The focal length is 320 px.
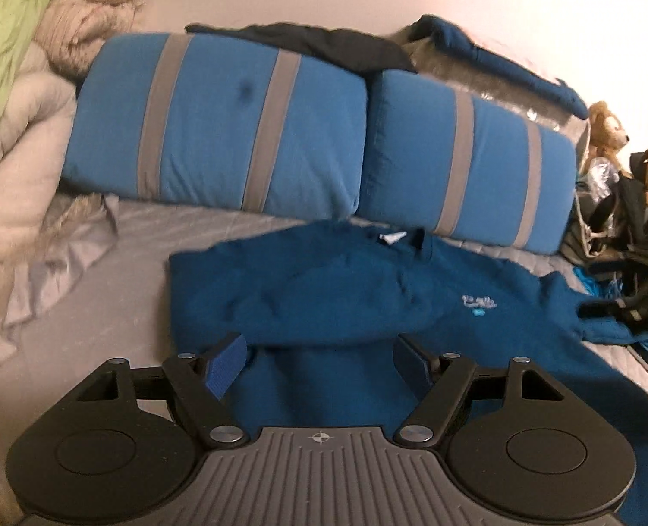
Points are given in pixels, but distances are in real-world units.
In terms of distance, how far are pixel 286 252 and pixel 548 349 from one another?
407 millimetres

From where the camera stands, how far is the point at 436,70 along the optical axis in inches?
24.96

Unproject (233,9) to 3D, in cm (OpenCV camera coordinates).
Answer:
(-24.9, -70.6, 65.8)

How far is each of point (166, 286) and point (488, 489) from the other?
0.40m

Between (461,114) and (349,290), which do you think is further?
(461,114)

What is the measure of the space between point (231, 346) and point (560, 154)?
866 millimetres

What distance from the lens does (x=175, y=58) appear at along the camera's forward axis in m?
0.44

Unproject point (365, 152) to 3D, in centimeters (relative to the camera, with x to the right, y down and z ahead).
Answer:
(8.1, -21.4, 59.4)

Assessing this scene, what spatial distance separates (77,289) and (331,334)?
31.4 centimetres

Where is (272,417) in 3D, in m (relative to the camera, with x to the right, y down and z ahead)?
(-0.041, 0.122, 0.230)

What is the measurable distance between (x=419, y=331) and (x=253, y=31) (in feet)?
2.13

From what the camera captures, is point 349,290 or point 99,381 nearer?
point 99,381

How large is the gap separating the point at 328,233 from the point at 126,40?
1.795ft

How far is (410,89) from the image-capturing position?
55.6 cm

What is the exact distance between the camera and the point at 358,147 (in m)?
0.58

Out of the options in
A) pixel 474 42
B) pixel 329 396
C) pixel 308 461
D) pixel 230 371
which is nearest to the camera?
pixel 308 461

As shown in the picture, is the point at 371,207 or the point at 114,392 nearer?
the point at 114,392

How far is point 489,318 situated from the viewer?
16.80 inches

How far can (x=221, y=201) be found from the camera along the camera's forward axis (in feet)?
1.81

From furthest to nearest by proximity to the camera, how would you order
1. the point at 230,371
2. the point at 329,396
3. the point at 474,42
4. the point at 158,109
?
the point at 474,42 → the point at 158,109 → the point at 329,396 → the point at 230,371

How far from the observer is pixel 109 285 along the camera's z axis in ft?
1.11

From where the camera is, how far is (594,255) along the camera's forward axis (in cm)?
62.0

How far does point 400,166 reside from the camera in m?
0.59
